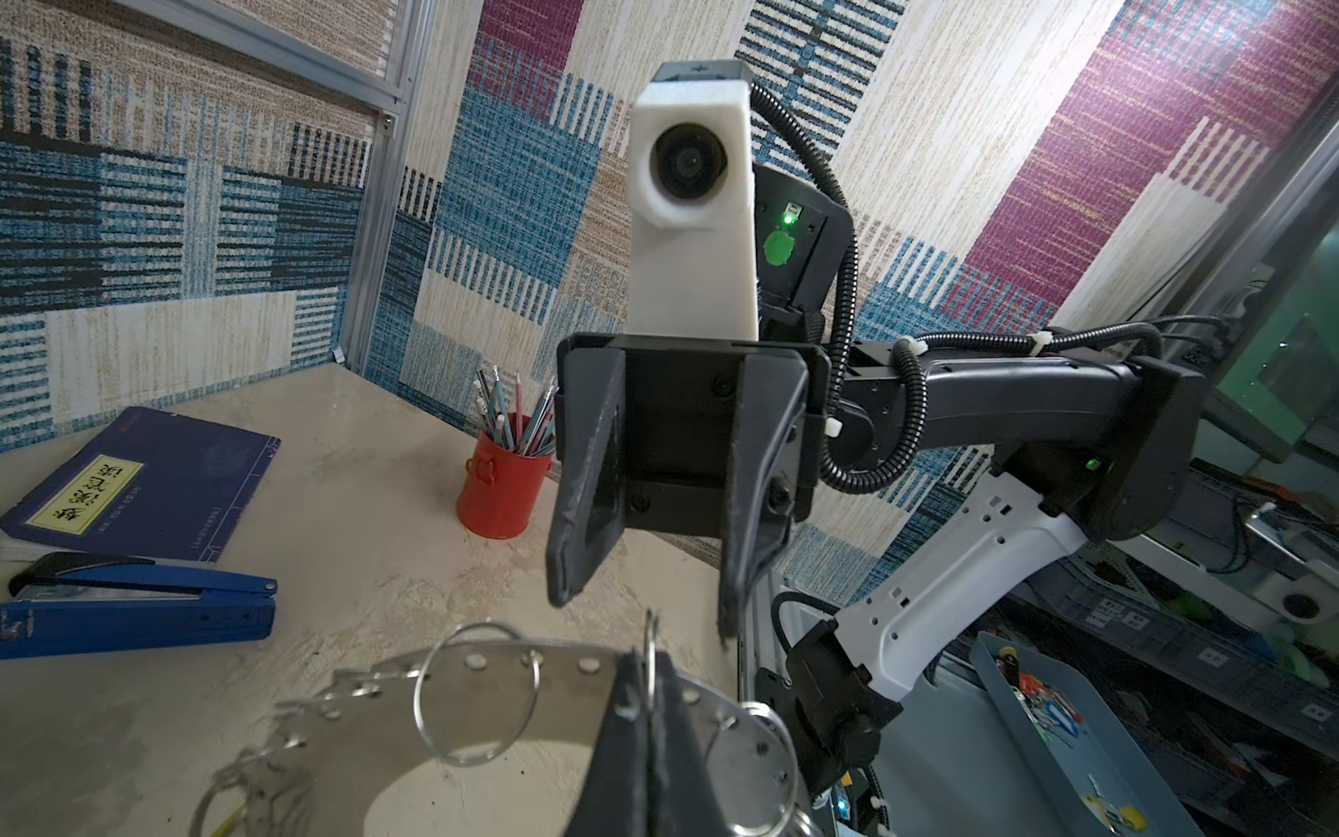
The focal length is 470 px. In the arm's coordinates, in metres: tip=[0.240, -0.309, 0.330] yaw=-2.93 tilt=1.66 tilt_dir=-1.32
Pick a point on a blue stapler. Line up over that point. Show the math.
Blue stapler: at (91, 602)
Spot straight below the gripper: below the image
Gap right in the image: about -0.287 m
Gap up in the image: about 0.181 m
Image right, in the arm's axes = (cos(yaw), sin(yaw)) = (cos(-2.93), sin(-2.93)) = (-0.978, -0.210)
Image up, in the arm's axes = (-sin(yaw), cos(yaw)) = (0.210, -0.978)
Move = gap right * image right + gap up * image up = -0.287 * (-0.978, -0.210) + 0.181 * (0.210, -0.978) = (0.319, -0.117) m
New position = tip + move = (0.240, -0.309) + (0.319, -0.117) = (0.559, -0.426) m
Length of the move = sqrt(0.319^2 + (-0.117)^2) = 0.340 m
Lined up already (within 0.02 m)? 0.340 >= 0.02, so no
